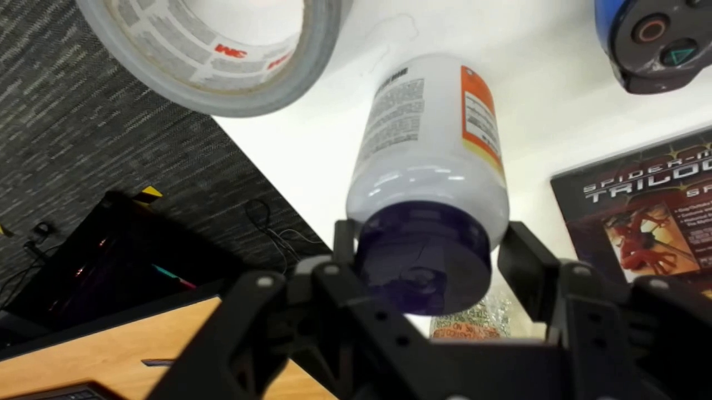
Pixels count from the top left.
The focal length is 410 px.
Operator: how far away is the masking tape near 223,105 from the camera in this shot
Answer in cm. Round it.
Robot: 18
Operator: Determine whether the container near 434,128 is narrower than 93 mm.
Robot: yes
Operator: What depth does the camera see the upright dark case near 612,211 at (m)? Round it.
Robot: 0.21
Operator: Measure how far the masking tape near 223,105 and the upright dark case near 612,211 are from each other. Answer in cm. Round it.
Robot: 20
